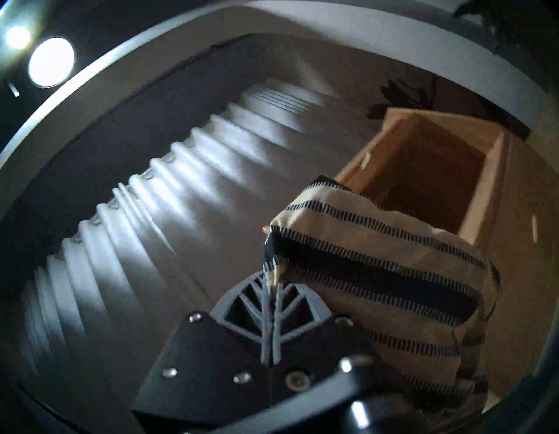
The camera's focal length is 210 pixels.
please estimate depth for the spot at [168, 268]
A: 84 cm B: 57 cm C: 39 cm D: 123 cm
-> D
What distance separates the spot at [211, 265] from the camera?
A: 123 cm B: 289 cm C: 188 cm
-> A
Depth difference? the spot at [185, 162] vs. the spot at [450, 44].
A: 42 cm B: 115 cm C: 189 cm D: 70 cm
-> B
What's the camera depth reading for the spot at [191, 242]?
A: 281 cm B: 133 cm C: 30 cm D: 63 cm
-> B
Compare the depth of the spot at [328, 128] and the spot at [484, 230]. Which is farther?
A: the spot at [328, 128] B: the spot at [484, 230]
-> A
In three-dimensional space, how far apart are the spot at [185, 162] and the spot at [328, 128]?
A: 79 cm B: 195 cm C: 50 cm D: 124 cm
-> D
